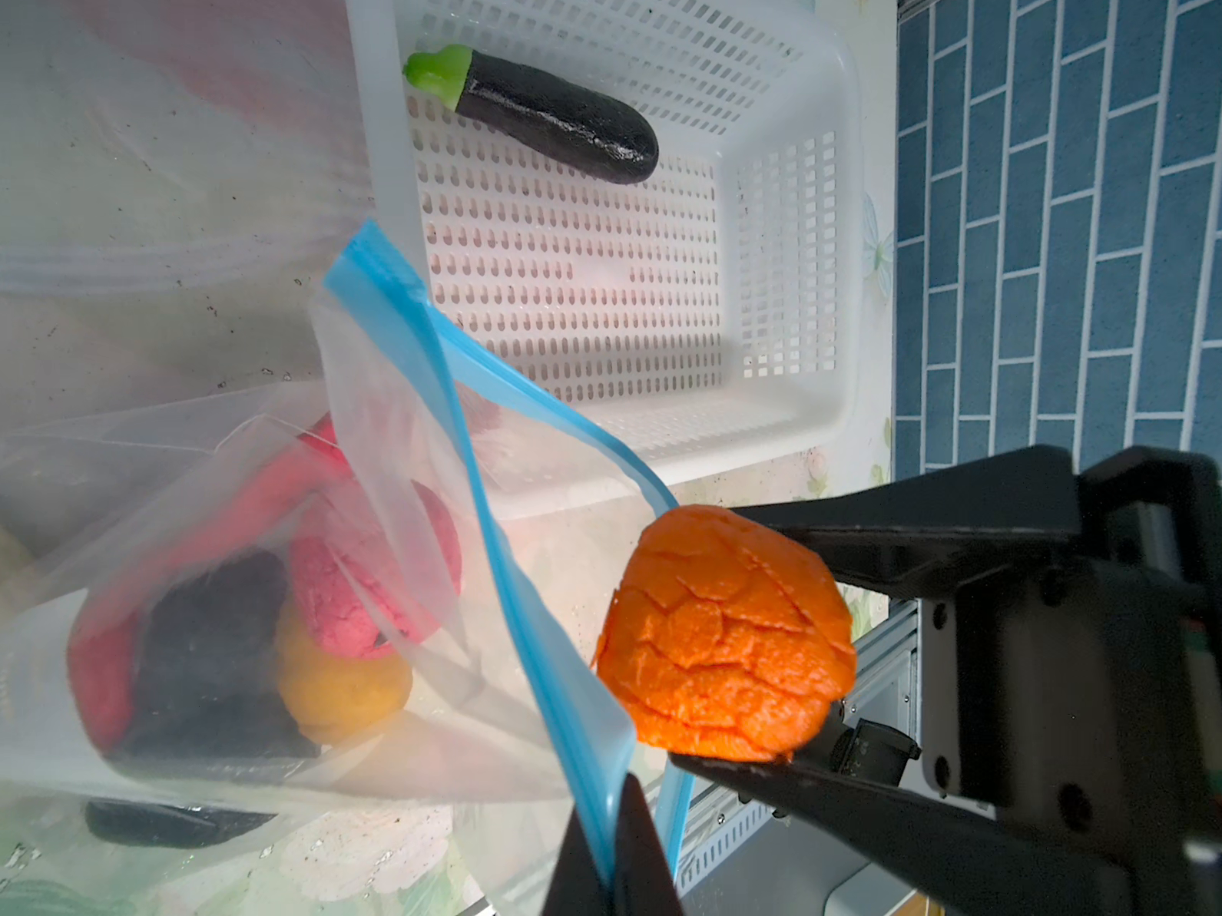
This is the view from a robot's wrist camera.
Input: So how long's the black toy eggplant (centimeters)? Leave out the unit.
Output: 15.2
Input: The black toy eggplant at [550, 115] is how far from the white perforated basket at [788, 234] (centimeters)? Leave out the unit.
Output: 21.2
